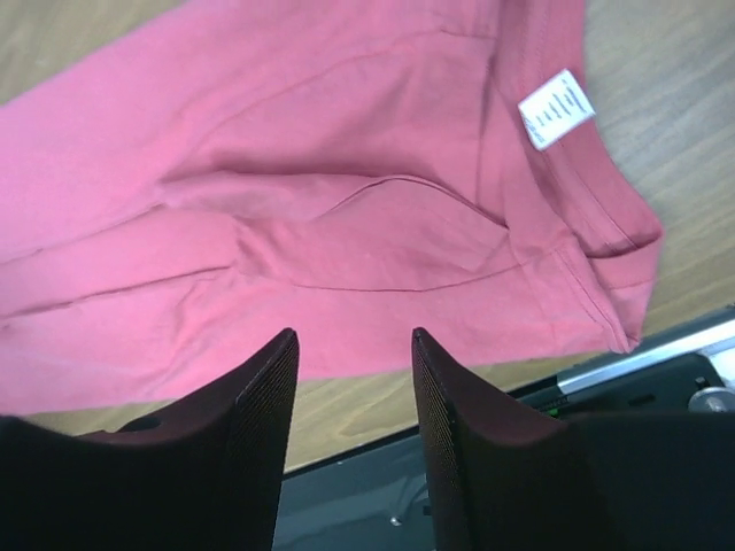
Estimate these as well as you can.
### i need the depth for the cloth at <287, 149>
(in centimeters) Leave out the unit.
28.7

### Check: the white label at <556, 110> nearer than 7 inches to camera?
no

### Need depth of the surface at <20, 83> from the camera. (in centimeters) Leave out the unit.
32.3

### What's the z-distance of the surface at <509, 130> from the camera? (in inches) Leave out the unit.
9.7

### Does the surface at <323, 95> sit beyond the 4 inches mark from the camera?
yes

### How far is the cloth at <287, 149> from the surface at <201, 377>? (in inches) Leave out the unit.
9.1

